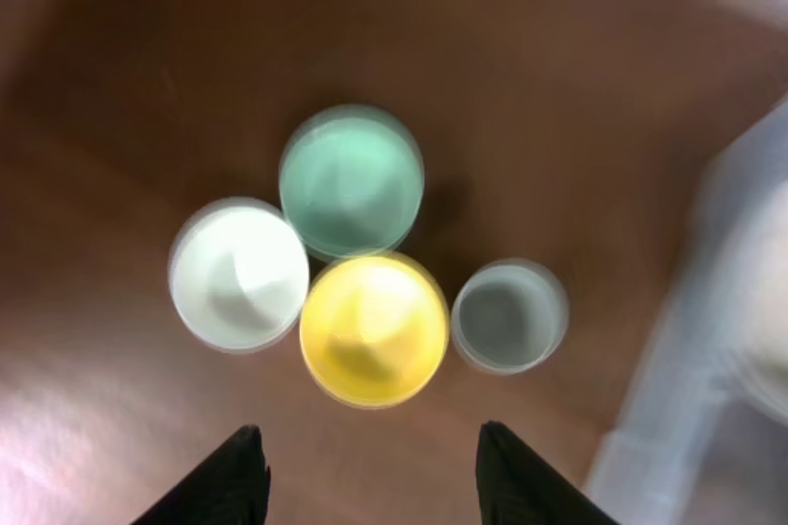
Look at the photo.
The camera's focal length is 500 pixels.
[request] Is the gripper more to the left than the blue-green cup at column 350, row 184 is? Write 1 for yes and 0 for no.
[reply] 0
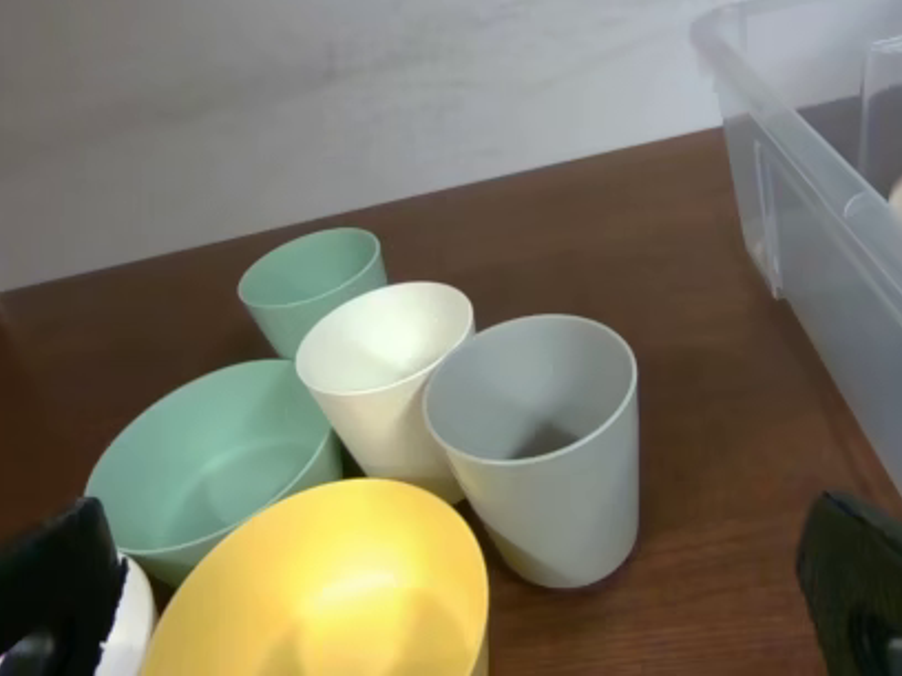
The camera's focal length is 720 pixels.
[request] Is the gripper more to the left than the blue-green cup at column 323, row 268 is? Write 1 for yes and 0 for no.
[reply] 0
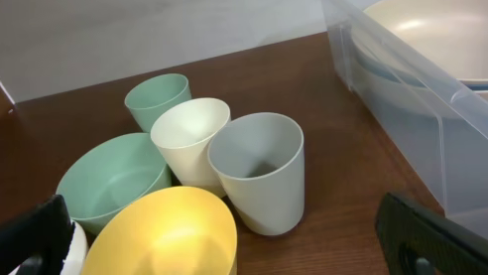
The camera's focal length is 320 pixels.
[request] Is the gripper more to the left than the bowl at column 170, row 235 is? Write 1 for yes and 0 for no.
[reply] 0
